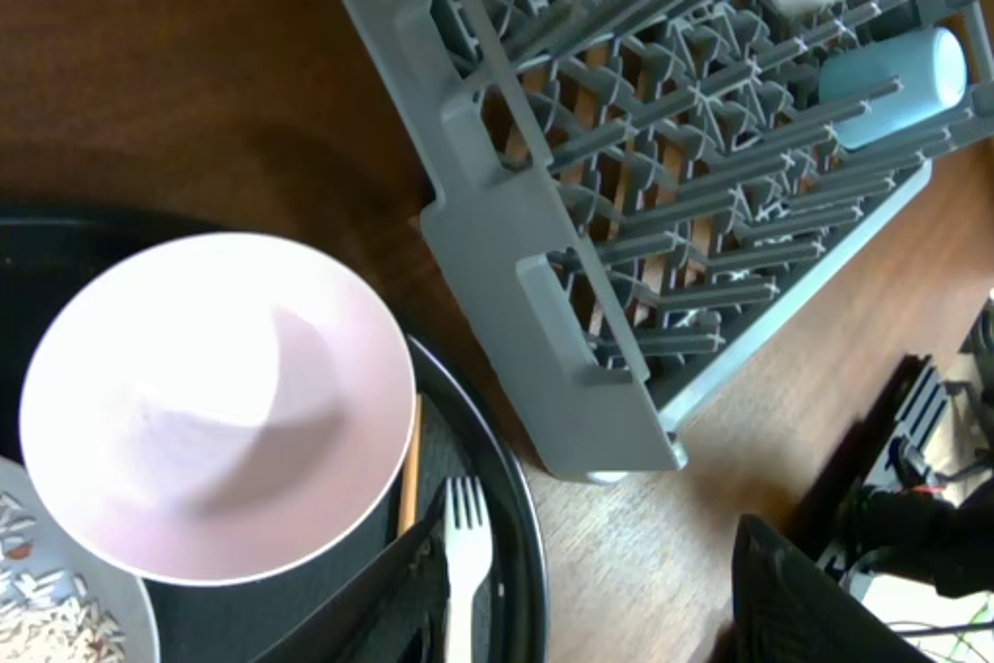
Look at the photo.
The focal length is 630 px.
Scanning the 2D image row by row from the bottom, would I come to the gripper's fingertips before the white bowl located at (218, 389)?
Yes.

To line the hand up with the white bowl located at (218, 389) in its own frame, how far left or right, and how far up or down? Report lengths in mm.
Move 150 mm left and 61 mm down.

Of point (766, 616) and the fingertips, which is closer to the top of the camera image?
The fingertips are nearer the top of the camera image than point (766, 616).

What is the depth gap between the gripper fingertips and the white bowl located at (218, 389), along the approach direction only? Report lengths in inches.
Around 5.6 in to go.

